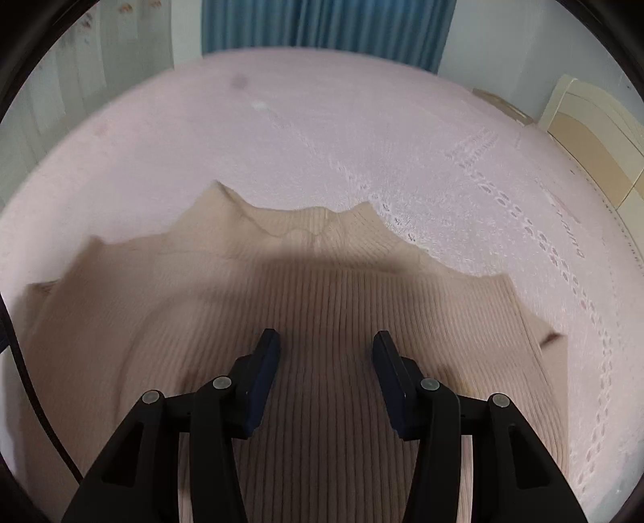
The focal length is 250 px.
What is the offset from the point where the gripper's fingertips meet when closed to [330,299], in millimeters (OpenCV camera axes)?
(1, -22, 11)

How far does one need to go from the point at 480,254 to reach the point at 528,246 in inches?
3.86

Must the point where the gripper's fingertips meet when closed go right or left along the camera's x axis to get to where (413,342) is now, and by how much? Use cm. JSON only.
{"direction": "right", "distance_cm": 4.8}

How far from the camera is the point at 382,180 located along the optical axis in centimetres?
22.1

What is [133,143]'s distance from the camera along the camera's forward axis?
24.5 centimetres

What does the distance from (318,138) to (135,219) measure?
21.1cm

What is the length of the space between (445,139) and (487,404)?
0.396 meters

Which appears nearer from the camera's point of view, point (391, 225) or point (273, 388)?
point (273, 388)

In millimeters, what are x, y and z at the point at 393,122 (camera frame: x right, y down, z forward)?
(104, -234, 326)

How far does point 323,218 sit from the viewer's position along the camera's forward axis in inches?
6.98

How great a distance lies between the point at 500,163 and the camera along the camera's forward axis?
32.7cm

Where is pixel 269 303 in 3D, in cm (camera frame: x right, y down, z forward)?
(-3.1, 1.7, 13.4)

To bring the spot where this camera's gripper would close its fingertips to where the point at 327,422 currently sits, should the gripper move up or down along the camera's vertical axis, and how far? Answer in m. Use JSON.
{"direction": "down", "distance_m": 0.031}

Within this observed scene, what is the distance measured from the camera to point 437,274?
16.1 cm

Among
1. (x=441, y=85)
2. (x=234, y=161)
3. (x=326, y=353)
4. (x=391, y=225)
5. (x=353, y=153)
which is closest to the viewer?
(x=326, y=353)

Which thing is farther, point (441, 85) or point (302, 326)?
point (441, 85)

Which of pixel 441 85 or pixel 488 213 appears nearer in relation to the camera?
pixel 488 213

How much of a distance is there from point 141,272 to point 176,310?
0.152 ft

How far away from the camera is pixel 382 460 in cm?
8.8

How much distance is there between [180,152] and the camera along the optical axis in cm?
22.5

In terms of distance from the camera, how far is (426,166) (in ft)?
0.843

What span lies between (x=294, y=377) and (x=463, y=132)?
505 millimetres

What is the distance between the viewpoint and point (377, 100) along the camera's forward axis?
385 millimetres

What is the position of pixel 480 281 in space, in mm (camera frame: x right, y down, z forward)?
(117, 5, 163)

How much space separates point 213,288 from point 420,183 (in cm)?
21.4

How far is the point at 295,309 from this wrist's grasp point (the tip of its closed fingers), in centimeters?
2.5

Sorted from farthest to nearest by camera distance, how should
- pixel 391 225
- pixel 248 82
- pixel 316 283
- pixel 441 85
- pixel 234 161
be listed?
pixel 441 85, pixel 248 82, pixel 234 161, pixel 391 225, pixel 316 283
